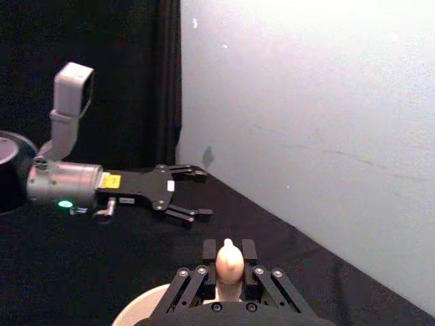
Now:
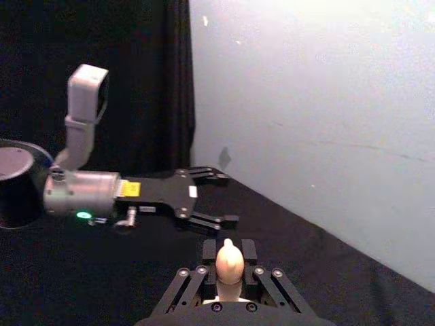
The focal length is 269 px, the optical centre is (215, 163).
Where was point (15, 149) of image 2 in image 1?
[1, 138]
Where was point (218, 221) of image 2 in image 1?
[192, 213]
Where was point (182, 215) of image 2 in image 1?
[159, 207]
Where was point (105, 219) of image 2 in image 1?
[86, 209]
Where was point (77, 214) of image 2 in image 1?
[59, 203]
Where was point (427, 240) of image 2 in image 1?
[383, 239]
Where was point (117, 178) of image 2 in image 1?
[99, 170]
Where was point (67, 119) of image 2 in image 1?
[52, 112]
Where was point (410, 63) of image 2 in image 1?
[375, 78]
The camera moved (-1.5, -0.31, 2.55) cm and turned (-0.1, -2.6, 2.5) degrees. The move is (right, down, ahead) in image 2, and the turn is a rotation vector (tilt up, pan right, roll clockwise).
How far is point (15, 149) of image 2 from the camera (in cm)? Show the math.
Match in image 1: (1, 138)
Lens distortion: small
With the camera's turn undone = (1, 138) rotated by (0.1, 2.6, -2.5) degrees = (19, 147)
Disparity in x = 19 - 15 = 4 px, too small to triangulate
Estimated depth: about 30.8 cm
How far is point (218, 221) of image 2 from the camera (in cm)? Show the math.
Match in image 1: (192, 213)
Lens distortion: small
With the camera's turn undone = (192, 213) rotated by (0.1, 2.6, -2.5) degrees = (206, 213)
Disparity in x = 206 - 218 = -12 px
Pixels from centre = 206 - 215 = -9 px
Depth = (focal length * move right - pixels from centre * move ahead) / disparity = (269 * (-1.5) - (-9) * 2.55) / (-12) = (-403.5 - (-22.95)) / (-12) = -380.55 / (-12) = 31.7 cm
